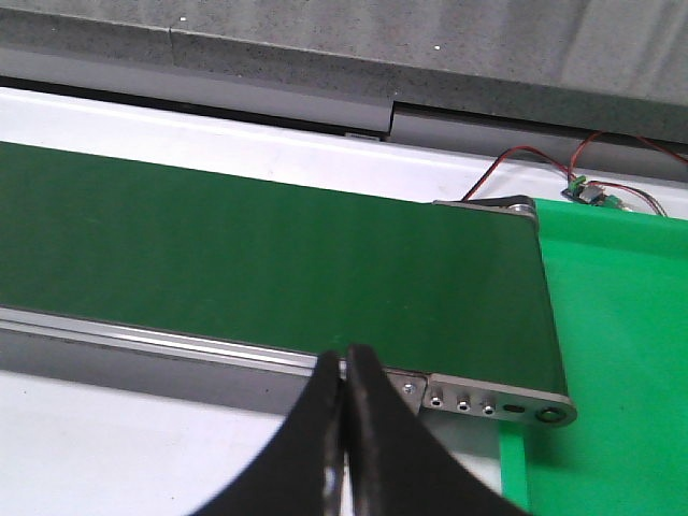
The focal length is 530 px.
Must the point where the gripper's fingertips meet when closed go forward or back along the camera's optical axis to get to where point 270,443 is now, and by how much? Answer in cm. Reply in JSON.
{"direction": "back", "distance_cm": 3.9}

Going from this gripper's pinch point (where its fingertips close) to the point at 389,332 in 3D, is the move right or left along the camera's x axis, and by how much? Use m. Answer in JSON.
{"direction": "right", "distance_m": 0.026}

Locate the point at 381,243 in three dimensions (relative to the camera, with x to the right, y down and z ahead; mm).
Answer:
(28, -1, 360)

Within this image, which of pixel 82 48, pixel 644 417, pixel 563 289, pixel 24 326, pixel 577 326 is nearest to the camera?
pixel 24 326

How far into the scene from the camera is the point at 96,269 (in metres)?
0.32

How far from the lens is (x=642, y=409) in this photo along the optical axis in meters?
0.36

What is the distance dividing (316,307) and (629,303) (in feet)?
0.88

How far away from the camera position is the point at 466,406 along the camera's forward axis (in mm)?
290

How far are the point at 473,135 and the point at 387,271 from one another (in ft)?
0.90

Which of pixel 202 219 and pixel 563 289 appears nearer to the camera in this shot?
pixel 202 219

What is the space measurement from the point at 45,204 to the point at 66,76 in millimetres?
274

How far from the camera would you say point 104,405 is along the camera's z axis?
1.100 ft

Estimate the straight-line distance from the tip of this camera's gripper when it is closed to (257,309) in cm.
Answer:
20.3

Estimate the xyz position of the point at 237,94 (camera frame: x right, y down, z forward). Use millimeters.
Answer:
(-109, -160, 561)

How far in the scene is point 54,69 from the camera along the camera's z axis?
56.4cm

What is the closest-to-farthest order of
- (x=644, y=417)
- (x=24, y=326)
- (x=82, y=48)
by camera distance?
(x=24, y=326)
(x=644, y=417)
(x=82, y=48)

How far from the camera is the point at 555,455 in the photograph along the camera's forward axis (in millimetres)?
329

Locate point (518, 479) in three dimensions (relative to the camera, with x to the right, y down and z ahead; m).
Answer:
(0.097, 0.127, 0.290)

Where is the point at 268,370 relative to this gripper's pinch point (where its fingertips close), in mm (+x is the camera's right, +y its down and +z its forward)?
(-44, 39, 184)

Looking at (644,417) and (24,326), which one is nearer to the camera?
(24,326)

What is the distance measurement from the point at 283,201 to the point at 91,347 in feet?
0.51

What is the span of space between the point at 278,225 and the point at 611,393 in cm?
25.4

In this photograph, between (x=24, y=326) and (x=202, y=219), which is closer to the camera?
(x=24, y=326)

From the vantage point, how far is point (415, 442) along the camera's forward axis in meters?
0.08

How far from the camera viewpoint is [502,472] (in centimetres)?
29.3

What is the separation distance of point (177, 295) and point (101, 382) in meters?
0.09

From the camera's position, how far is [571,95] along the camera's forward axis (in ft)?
1.62
